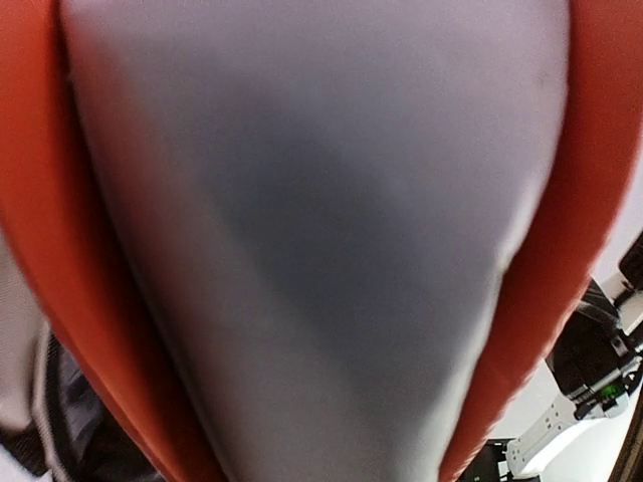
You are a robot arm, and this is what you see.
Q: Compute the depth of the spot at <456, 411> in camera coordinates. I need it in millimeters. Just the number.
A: 68
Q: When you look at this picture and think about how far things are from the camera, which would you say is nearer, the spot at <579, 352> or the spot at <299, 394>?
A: spot at <299, 394>
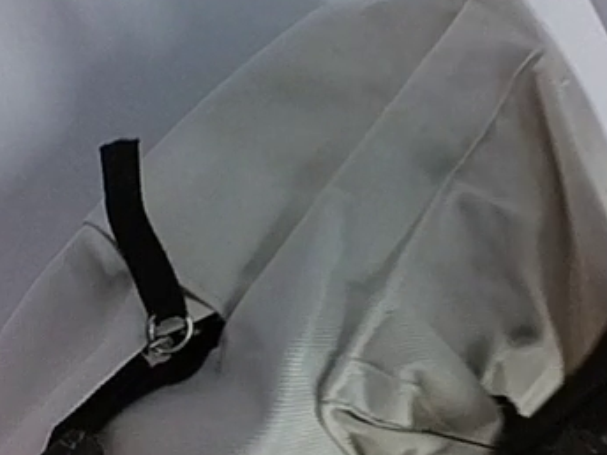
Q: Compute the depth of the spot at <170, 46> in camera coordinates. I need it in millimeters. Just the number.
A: 274
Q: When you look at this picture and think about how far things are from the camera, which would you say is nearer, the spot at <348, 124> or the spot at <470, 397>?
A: spot at <470, 397>
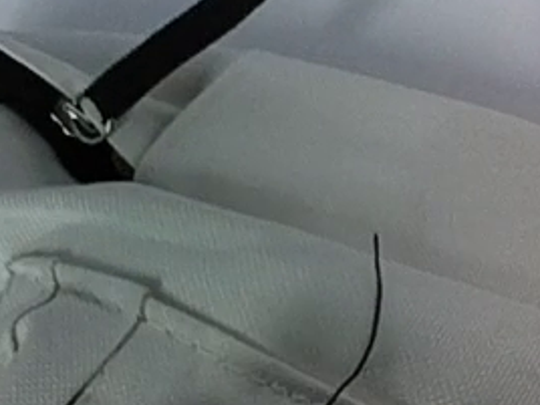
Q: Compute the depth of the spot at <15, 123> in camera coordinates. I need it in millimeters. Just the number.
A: 161
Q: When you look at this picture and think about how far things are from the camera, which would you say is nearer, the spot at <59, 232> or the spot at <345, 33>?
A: spot at <59, 232>
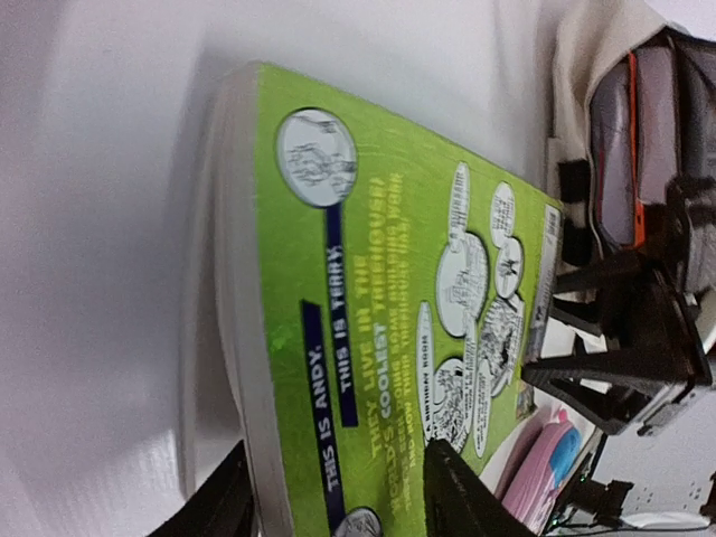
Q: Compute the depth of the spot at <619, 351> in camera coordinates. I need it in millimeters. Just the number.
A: 155
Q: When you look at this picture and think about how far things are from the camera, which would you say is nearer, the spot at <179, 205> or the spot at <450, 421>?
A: spot at <179, 205>
